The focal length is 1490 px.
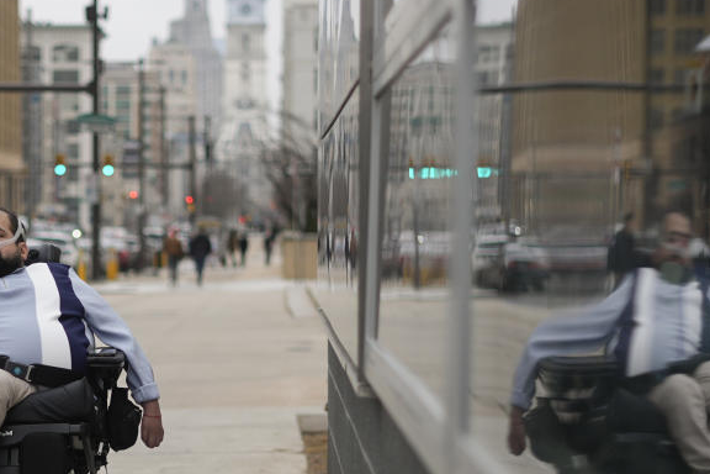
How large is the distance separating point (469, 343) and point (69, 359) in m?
3.36

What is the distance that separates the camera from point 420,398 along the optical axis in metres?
2.62

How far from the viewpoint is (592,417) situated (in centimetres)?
225

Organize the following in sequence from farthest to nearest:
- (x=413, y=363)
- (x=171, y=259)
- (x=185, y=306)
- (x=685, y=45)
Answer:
1. (x=171, y=259)
2. (x=185, y=306)
3. (x=413, y=363)
4. (x=685, y=45)

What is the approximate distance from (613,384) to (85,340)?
11.5ft

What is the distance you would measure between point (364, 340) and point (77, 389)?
1505mm

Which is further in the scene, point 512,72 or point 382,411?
point 382,411

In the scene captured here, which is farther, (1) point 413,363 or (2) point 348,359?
(2) point 348,359

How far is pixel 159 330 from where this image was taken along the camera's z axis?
70.3ft

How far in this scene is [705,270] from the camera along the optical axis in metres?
2.19

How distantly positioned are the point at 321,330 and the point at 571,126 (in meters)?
19.4

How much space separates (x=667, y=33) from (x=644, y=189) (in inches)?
7.8

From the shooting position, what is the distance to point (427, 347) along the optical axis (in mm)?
2667

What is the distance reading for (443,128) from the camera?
2.63m

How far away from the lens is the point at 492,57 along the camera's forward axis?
7.16 feet

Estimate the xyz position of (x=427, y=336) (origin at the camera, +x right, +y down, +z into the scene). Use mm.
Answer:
(129, 178, 2689)

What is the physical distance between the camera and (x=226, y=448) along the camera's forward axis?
32.4ft

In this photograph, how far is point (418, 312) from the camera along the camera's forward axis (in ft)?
9.51

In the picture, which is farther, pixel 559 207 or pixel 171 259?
pixel 171 259

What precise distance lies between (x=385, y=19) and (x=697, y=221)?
1803 mm

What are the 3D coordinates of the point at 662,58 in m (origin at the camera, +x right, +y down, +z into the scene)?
(0.37, -0.22, 1.84)

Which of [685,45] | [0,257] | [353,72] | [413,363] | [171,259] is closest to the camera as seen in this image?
[685,45]

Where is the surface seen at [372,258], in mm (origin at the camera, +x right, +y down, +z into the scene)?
(47, 58, 3999)
